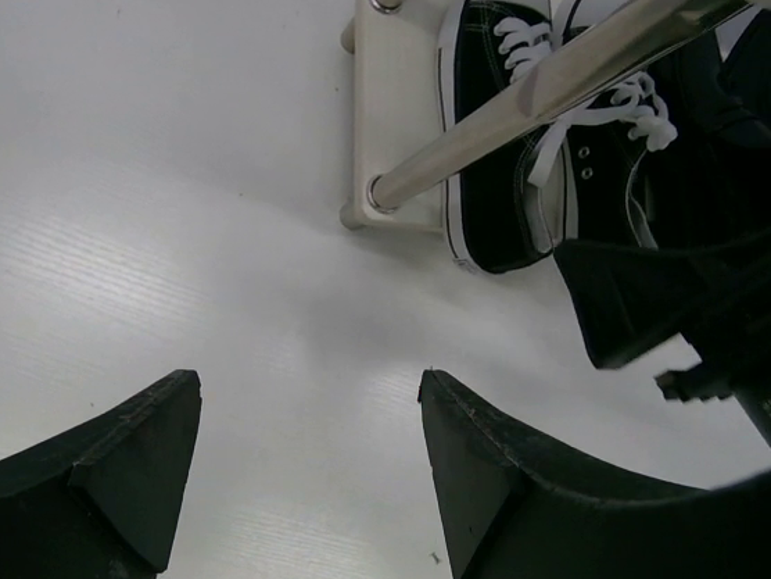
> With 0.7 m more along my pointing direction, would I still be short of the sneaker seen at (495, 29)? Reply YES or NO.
NO
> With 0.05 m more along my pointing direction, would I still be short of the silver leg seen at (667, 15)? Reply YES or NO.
YES
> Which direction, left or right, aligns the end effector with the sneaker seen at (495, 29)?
With the gripper as reference, the sneaker seen at (495, 29) sits to the right.
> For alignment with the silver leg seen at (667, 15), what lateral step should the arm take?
The lateral offset of the silver leg seen at (667, 15) from the gripper fingertips is 0.116 m to the right.
